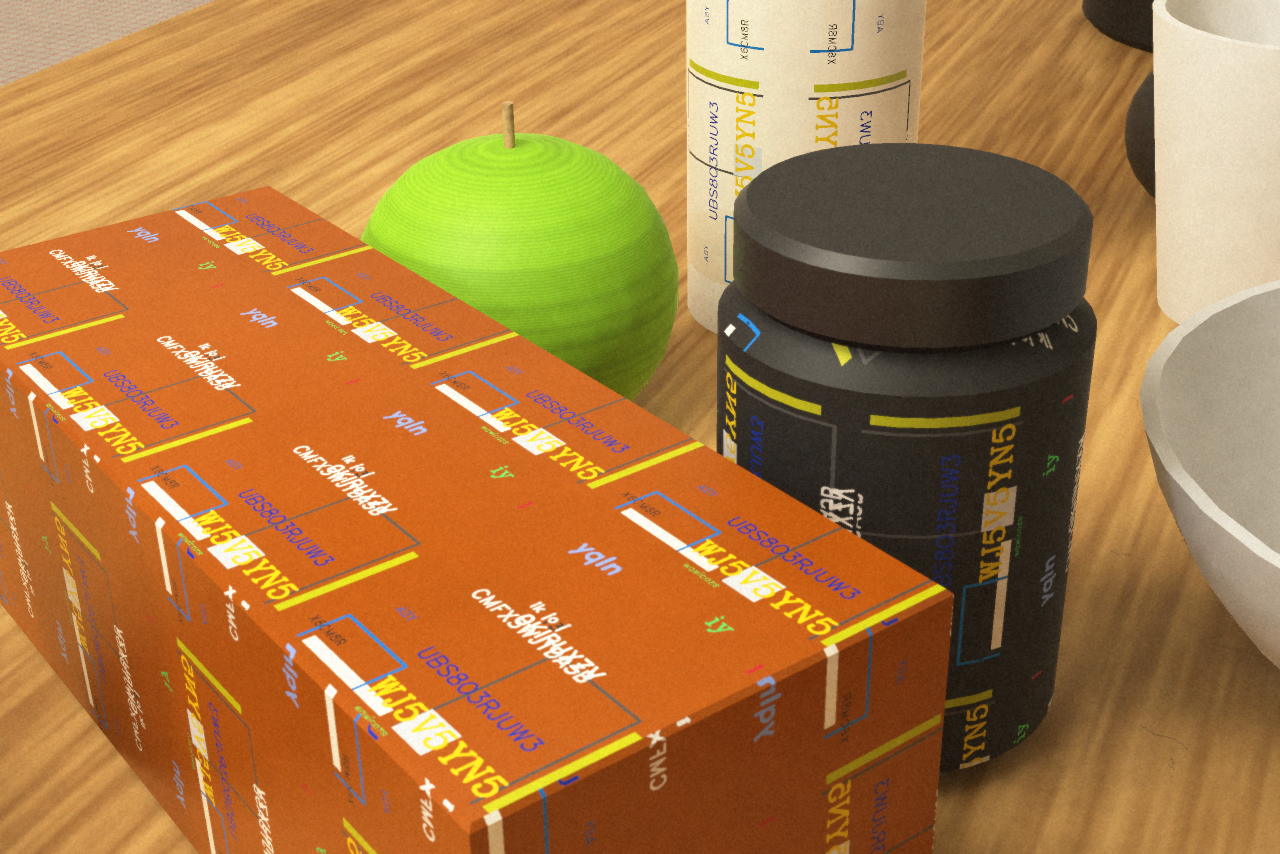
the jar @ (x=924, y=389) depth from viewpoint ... 26 centimetres
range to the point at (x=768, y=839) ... 23 centimetres
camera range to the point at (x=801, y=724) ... 23 centimetres
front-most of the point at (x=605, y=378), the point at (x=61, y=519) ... the point at (x=61, y=519)
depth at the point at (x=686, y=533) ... 25 centimetres
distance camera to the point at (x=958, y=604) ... 28 centimetres
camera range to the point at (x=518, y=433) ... 28 centimetres
